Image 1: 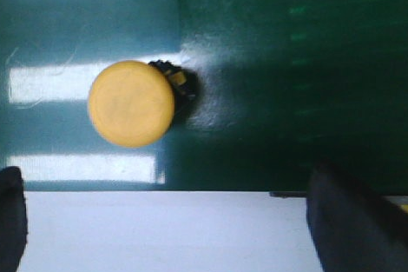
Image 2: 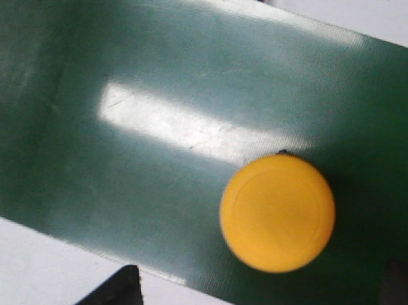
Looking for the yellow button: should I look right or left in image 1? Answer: left
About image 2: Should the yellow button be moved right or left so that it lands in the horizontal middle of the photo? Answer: left
